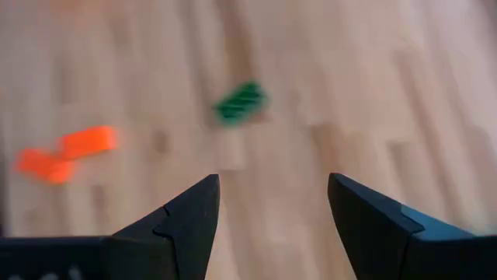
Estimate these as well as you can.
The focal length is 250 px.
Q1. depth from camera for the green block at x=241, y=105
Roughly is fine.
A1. 13 inches

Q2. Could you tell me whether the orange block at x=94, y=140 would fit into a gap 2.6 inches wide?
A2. Yes

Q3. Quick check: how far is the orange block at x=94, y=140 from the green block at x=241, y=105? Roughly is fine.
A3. 8 inches

